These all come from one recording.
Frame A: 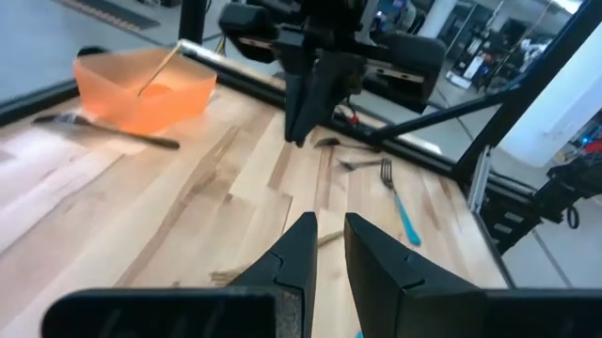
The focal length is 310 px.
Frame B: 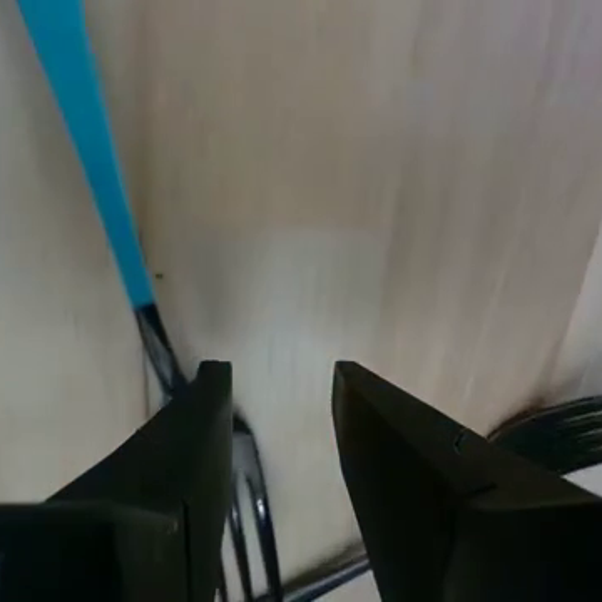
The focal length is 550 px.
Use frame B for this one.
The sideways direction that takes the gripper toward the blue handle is left.
